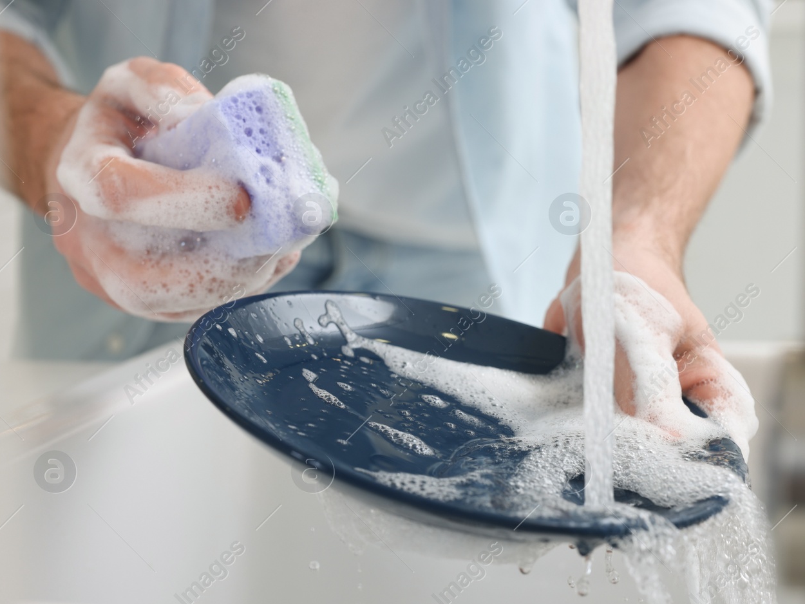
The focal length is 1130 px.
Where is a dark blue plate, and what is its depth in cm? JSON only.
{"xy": [378, 398], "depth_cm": 52.8}
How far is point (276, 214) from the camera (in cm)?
51.2
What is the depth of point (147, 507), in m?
0.661
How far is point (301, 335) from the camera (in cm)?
56.0
